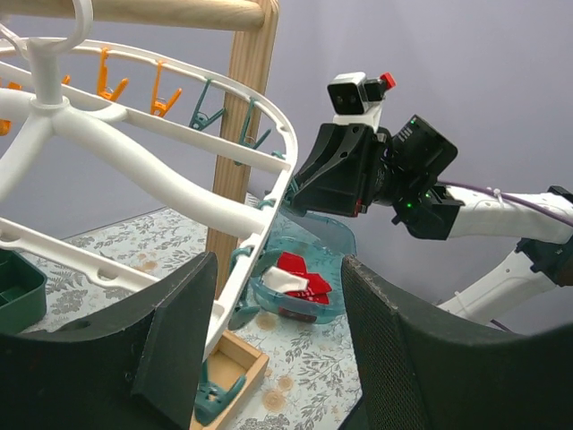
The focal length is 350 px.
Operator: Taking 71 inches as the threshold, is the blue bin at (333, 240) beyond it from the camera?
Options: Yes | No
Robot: No
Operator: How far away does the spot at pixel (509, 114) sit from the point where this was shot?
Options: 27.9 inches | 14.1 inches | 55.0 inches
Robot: 27.9 inches
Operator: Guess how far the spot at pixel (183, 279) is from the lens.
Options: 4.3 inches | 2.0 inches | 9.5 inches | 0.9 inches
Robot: 4.3 inches
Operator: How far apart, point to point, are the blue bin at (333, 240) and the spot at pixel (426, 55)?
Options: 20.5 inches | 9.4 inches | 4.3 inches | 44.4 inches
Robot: 20.5 inches
